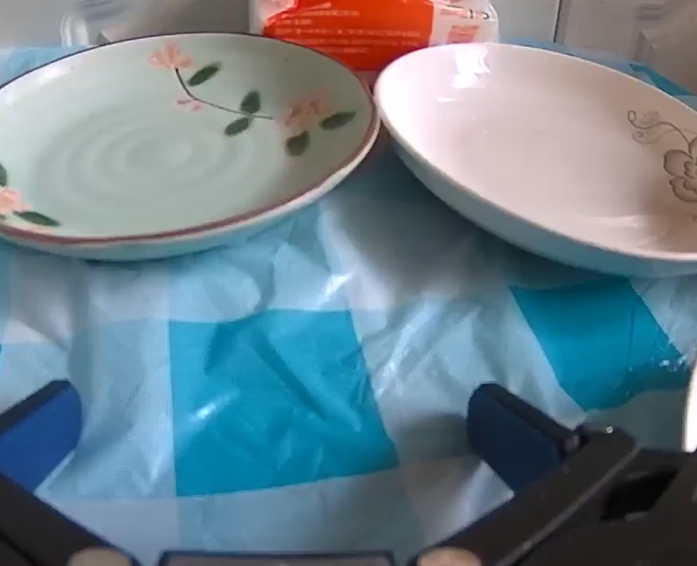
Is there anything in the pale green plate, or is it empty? The pale green plate is empty.
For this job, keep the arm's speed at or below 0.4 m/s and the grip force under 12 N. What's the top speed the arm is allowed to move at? 0.4 m/s
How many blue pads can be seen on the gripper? Two blue pads.
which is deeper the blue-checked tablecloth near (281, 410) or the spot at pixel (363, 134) the spot at pixel (363, 134)
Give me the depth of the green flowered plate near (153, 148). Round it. around 9 inches
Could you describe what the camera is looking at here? Two shallow dishes with floral designs, one pale green and one white, sit side by side on a shiny blue and white checked tablecloth. An orange and white package is partly visible behind them. The dark gripper's jaws with blue pads reach in from the bottom of the view.
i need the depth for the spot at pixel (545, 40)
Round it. around 15 inches
